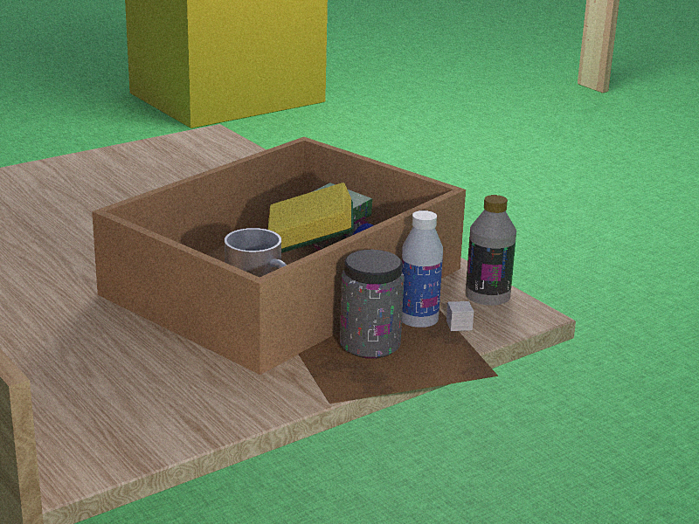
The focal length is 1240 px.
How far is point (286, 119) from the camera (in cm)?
423.3
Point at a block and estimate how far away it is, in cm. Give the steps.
Position in the image: (460, 316)
Endpoints: (460, 301), (460, 330)
Apparent span = 330 - 301 = 29 px
True span ≈ 3.7 cm
Depth = focal length * true span / apparent span = 1240 * 3.7 / 29 = 158.2 cm
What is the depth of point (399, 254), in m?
1.61
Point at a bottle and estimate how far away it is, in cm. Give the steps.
Position in the image: (422, 272)
Endpoints: (422, 210), (422, 327)
Apparent span = 327 - 210 = 117 px
True span ≈ 15.1 cm
Depth = focal length * true span / apparent span = 1240 * 15.1 / 117 = 160.0 cm
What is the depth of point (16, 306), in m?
1.60
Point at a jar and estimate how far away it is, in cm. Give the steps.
Position in the image: (371, 304)
Endpoints: (369, 358), (374, 250)
Apparent span = sqrt((374 - 369)^2 + (358 - 250)^2) = 108 px
True span ≈ 13.1 cm
Depth = focal length * true span / apparent span = 1240 * 13.1 / 108 = 150.4 cm
